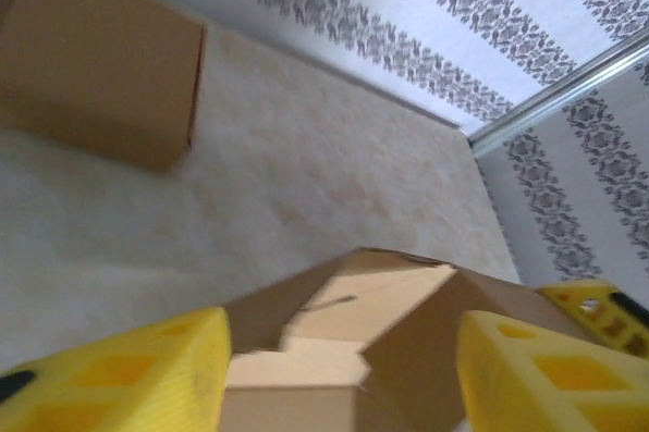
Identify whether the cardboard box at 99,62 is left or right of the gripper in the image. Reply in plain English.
My answer: left.

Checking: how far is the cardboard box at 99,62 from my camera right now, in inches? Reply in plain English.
13.0 in from the camera.

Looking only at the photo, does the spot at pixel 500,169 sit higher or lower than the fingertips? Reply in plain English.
In the photo, the spot at pixel 500,169 appears higher than the fingertips.

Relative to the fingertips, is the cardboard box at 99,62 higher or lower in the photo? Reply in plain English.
The cardboard box at 99,62 is higher in the photo.

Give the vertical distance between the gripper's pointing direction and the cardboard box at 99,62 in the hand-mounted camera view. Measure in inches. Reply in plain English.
Estimate: 0.2 in up.

